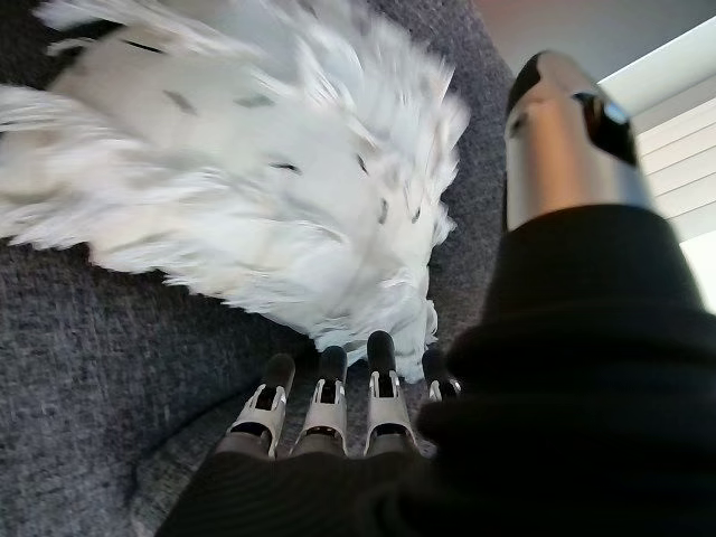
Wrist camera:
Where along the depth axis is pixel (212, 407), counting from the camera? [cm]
33.9 centimeters.
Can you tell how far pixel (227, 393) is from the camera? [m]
0.356 meters.
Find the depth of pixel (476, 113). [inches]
23.5 inches.
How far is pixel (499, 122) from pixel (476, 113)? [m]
0.043 meters.
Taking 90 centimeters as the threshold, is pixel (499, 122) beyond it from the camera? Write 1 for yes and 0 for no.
0
